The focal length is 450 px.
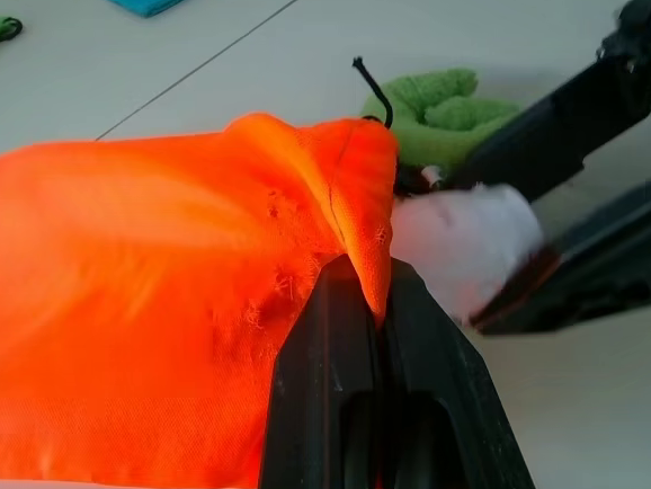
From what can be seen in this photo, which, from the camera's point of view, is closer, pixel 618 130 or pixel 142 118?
pixel 618 130

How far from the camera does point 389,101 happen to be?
180 millimetres

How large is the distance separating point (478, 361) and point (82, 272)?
12.5 centimetres

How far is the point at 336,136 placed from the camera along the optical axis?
10.7cm

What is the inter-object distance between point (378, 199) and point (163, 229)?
2.91 inches

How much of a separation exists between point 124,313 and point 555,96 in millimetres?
140

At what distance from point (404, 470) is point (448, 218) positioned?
76 mm

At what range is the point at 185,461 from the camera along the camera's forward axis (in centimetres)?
10.0

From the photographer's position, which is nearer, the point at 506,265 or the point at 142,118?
the point at 506,265

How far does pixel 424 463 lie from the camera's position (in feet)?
0.201

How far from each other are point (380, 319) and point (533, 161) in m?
0.094

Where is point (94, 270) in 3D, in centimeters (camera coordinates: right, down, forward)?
(-7.2, 0.8, 13.8)

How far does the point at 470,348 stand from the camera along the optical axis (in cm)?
6.6

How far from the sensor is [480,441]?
0.185ft

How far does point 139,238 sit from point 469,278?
9.7 cm

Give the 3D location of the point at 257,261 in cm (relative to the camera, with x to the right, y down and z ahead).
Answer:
(-1.7, 0.4, 11.3)

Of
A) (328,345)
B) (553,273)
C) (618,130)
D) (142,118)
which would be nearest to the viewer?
(328,345)

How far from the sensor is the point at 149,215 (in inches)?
5.42

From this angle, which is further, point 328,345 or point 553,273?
point 553,273

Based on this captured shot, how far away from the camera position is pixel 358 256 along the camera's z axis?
0.251ft

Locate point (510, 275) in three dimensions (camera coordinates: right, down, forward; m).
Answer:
(0.047, 0.008, 0.113)

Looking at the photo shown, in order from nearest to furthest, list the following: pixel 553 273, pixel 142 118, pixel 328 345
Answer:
pixel 328 345 → pixel 553 273 → pixel 142 118

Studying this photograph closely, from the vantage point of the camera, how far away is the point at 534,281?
0.105 meters
